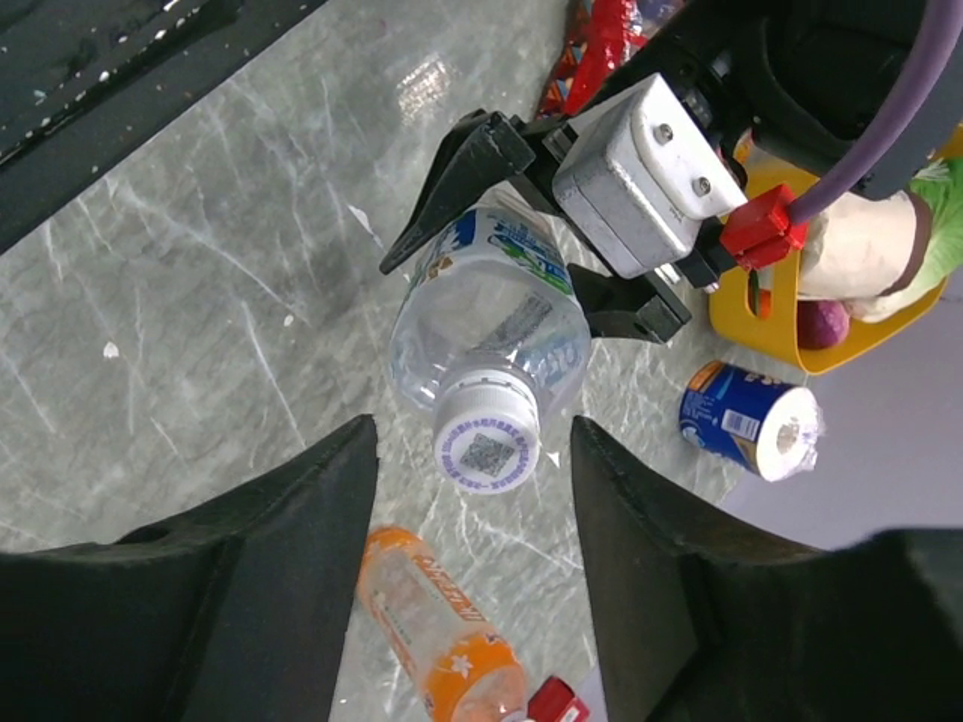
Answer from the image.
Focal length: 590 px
Input: Pulled directly away from the camera, would the orange bottle located at (467,673) lead the way ahead of the white cap located at (486,412)?
Output: yes
Input: If this photo were turned upside down, which would then appear lower in it: the orange bottle located at (467,673) or the white cap located at (486,412)?
Output: the white cap
Input: Which fits the blank to make this false, closer to or farther from: 'the white cap located at (486,412) is ___ the camera than the orange bottle located at (467,673)'?
Output: farther from
